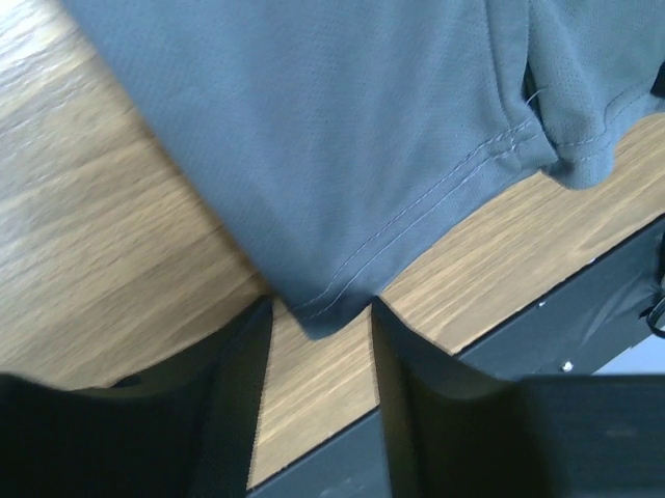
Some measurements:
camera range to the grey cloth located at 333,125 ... 0.12 meters.
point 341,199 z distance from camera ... 0.13 meters.
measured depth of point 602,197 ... 0.21 meters.
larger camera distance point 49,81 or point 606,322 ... Point 606,322.
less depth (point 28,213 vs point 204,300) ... Point 28,213.
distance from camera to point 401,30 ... 0.11 meters.
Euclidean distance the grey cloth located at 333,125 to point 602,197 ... 0.16 meters.
